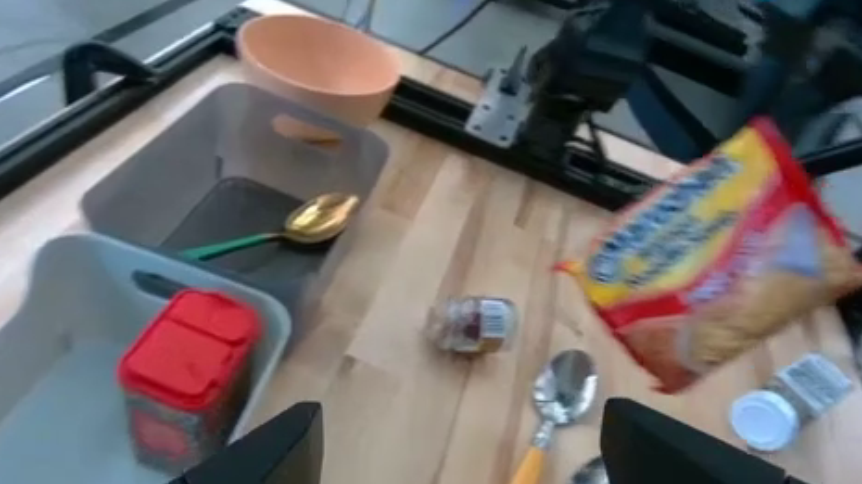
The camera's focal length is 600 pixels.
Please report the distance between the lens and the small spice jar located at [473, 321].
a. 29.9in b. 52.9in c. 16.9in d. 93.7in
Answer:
c
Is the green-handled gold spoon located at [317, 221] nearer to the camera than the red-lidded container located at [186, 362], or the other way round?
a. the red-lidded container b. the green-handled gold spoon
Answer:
a
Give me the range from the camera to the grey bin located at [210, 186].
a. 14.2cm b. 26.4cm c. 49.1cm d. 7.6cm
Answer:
c
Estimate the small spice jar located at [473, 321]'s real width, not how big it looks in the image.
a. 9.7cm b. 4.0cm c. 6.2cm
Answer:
b
